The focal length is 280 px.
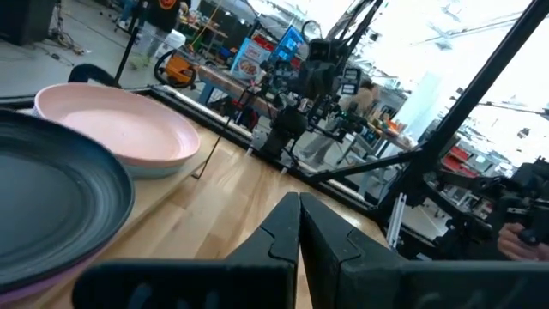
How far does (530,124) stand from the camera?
4.105m

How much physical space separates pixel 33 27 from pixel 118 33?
2.398m

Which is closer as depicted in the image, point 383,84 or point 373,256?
point 373,256

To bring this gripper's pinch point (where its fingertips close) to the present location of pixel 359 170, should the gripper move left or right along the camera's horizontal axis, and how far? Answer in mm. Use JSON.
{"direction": "right", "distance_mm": 216}

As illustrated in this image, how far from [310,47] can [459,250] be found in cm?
71.5

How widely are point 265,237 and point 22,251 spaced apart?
0.212 metres

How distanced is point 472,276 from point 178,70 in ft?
14.550

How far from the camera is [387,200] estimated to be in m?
0.778

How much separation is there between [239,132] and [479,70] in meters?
0.640

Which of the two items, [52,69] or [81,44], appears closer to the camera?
[52,69]

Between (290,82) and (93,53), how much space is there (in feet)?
12.294

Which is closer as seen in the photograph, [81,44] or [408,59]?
[81,44]

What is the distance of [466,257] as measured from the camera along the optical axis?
788mm

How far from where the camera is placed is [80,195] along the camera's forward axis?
0.244m

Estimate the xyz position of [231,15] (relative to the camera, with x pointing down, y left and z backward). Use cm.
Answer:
(-223.9, 71.8, -439.6)

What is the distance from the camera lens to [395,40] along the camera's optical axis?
4.471 metres

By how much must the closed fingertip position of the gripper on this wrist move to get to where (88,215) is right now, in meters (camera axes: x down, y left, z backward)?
(0.030, 0.165, -0.118)

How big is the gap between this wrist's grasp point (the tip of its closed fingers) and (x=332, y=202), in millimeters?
676

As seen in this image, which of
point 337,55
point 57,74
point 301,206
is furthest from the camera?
point 57,74

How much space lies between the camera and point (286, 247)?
2.49 inches

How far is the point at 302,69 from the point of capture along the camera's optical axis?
58.2 centimetres

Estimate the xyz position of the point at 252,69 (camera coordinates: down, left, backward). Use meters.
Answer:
(-0.650, 0.178, -2.080)

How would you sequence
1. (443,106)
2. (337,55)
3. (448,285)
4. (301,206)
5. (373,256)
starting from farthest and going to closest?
(443,106) > (337,55) > (301,206) > (373,256) > (448,285)

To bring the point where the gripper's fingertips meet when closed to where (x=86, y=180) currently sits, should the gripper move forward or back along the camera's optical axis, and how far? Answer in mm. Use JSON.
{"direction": "forward", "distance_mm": 146}

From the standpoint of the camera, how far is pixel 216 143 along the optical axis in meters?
0.678

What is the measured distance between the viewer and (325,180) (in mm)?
783

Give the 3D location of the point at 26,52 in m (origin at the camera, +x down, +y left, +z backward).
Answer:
(-0.983, 2.367, -2.603)
